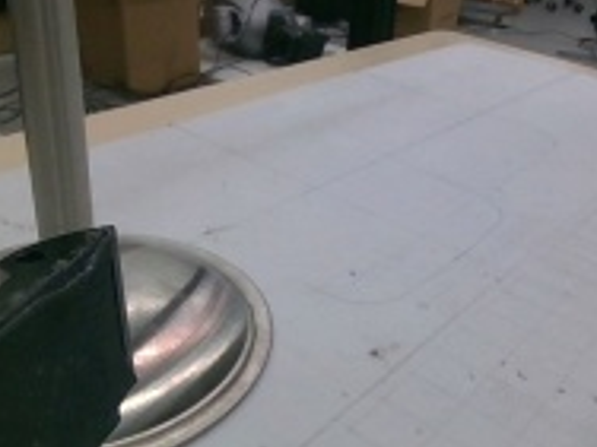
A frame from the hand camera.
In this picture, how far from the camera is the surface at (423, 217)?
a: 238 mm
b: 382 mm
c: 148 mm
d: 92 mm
b
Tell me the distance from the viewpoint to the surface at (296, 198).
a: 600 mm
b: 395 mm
b
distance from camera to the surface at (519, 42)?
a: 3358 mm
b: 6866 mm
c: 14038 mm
a
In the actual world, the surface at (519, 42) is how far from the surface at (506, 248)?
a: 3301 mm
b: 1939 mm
a
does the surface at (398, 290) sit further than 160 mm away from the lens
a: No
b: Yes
b
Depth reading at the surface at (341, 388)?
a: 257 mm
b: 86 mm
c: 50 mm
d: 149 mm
a
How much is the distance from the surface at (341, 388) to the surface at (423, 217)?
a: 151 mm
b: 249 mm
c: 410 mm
a
